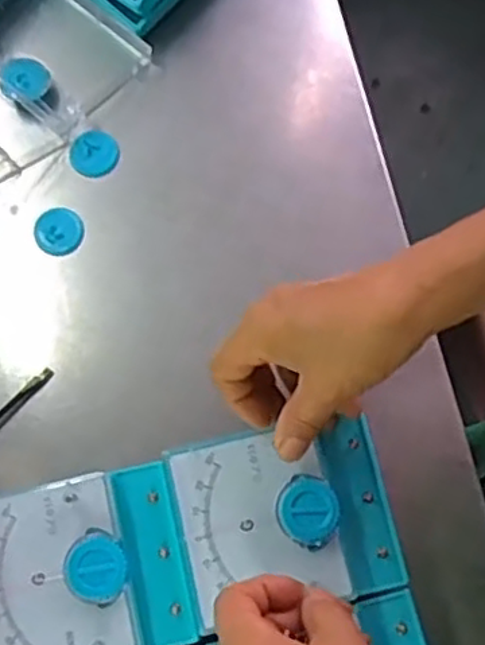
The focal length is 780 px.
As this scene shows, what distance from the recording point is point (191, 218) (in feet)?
1.640

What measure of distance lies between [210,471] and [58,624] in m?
0.112

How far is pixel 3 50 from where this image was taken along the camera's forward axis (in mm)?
522

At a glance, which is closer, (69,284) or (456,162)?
(69,284)

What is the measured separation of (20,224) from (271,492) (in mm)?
239

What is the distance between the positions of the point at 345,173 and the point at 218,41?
0.126 meters

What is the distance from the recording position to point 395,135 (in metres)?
1.345

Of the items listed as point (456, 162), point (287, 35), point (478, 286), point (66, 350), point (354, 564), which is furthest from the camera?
point (456, 162)

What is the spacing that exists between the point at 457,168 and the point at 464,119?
92 mm

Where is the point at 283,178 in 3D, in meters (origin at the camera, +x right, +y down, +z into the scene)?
(0.027, -0.093, 0.506)

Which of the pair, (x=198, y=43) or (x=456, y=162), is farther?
(x=456, y=162)

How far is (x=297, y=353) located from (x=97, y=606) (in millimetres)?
172

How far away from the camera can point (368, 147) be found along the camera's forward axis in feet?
1.649

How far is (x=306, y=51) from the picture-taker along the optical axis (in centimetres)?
52.6

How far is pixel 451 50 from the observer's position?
1.379 meters

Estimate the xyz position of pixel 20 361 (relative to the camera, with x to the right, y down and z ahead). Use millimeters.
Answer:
(-137, 24, 480)

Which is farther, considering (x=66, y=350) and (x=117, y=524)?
(x=66, y=350)

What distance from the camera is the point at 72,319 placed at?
0.485 metres

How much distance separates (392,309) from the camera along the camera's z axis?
0.351 m

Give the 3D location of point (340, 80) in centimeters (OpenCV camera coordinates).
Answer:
(6.5, -16.0, 51.9)

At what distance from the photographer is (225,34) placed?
1.731ft

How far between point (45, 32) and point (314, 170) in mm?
206

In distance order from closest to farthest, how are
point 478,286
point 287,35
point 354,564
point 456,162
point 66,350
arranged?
point 478,286 < point 354,564 < point 66,350 < point 287,35 < point 456,162
